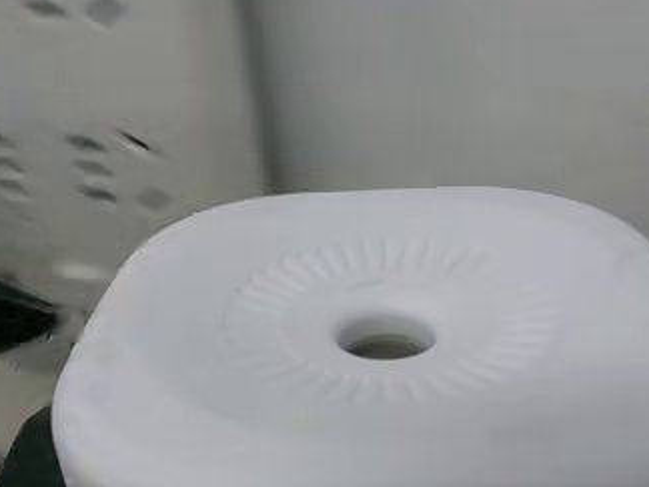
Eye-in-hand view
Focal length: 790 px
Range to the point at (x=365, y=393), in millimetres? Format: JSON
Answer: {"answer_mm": 61}
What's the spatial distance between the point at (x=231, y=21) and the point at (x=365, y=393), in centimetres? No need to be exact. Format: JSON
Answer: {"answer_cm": 13}
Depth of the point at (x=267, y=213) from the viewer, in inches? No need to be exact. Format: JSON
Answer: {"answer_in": 3}
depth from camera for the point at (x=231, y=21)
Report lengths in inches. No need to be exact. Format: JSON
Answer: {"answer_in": 7}
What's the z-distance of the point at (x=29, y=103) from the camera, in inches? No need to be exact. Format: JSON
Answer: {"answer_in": 7}
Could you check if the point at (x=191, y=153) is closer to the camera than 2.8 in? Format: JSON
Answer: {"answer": false}
